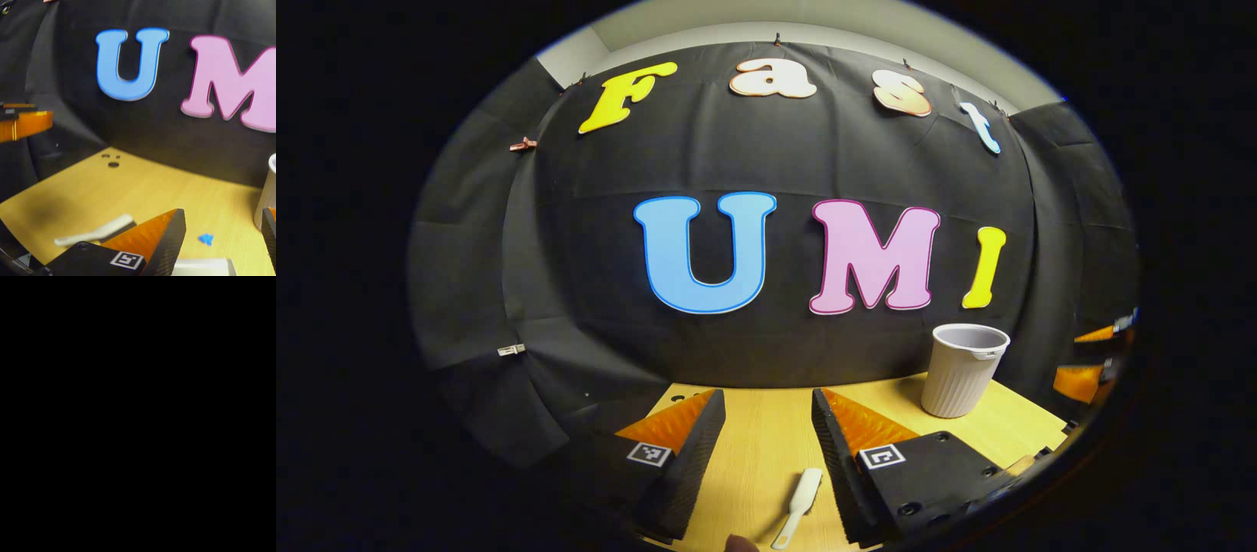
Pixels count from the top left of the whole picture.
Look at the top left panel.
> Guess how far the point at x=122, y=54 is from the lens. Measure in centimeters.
61.5 centimeters
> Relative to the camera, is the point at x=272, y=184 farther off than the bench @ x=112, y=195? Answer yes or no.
no
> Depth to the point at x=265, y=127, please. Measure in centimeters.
47.0 centimeters
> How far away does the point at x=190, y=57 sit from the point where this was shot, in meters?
0.521 meters
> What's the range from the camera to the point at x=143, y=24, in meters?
0.556 meters
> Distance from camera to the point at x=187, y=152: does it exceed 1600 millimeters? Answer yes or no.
no
